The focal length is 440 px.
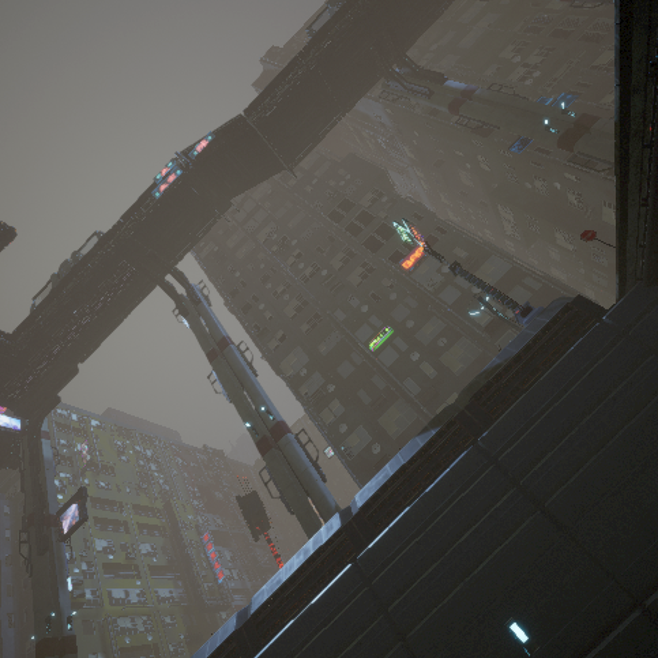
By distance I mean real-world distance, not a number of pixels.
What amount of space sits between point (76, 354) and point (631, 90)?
40.1 metres

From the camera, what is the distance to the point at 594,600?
11.7 metres

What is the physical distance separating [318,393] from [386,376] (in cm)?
506

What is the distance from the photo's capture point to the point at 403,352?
97.6ft

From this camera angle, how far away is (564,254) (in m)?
38.7

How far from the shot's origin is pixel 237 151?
33290 mm

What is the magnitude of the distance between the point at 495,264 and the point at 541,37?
23565mm

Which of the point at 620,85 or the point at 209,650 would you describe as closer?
the point at 620,85

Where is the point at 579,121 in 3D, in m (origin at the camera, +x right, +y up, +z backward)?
(13.94, 11.48, -24.22)

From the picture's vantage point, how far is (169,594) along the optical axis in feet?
164

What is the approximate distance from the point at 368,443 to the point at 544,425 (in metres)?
15.2

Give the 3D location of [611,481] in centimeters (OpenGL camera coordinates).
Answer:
(829, -449, -1257)

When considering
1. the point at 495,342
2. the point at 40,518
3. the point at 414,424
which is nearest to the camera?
the point at 495,342

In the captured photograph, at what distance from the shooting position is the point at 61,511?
31.9 m

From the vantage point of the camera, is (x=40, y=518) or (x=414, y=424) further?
(x=40, y=518)

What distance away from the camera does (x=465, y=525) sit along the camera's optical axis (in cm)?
1400

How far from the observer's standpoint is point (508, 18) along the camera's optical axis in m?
43.3

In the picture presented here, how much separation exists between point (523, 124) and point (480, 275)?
32.4ft

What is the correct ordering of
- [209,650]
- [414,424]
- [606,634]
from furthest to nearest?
[414,424], [209,650], [606,634]

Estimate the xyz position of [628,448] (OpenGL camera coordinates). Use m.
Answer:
(8.89, -3.56, -12.70)

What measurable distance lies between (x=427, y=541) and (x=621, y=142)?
12.7 metres

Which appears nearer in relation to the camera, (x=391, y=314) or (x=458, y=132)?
(x=391, y=314)

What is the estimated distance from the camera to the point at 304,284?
125ft
